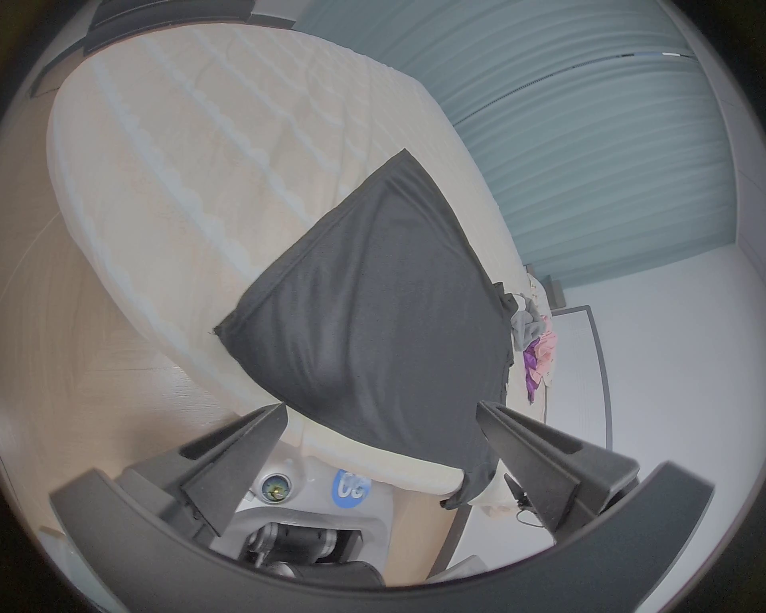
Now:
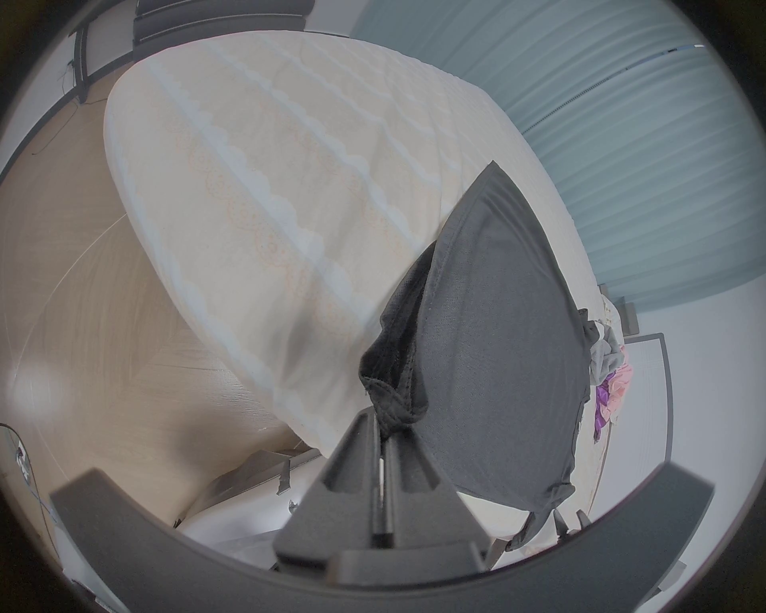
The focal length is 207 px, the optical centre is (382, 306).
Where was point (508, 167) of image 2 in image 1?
[423, 155]
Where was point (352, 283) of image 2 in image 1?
[249, 257]
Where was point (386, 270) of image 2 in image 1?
[280, 246]
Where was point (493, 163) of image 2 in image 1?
[405, 150]
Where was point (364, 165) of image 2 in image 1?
[266, 156]
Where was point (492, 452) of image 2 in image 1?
[401, 405]
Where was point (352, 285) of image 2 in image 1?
[249, 259]
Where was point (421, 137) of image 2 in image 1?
[330, 127]
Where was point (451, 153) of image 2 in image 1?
[360, 142]
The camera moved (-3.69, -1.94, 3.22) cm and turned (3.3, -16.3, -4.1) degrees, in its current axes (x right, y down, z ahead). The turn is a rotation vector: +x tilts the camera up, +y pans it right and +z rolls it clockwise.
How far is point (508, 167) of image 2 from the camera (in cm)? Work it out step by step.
In image 1: (423, 155)
Lens distortion: too large to triangulate
Estimated depth ~ 37.5 cm
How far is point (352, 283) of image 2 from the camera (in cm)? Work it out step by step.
In image 1: (249, 257)
Lens distortion: too large to triangulate
Estimated depth ~ 13.3 cm
